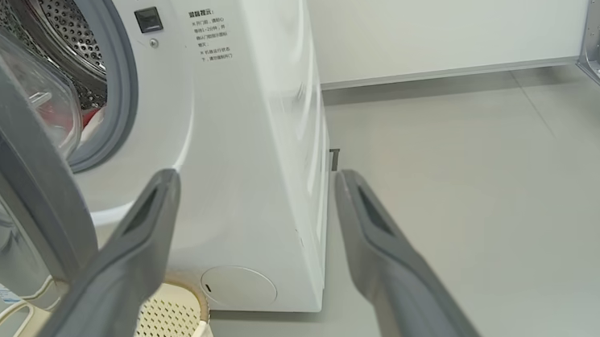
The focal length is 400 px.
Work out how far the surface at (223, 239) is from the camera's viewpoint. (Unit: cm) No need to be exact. Roughly 47 cm
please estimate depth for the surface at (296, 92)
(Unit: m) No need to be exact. Roughly 0.52 m
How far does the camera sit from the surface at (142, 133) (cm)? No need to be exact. Roughly 41 cm
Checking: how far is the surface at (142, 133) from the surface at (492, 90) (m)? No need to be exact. Roughly 0.87 m
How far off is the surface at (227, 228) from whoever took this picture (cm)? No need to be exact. Roughly 46 cm
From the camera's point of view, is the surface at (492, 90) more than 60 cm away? Yes
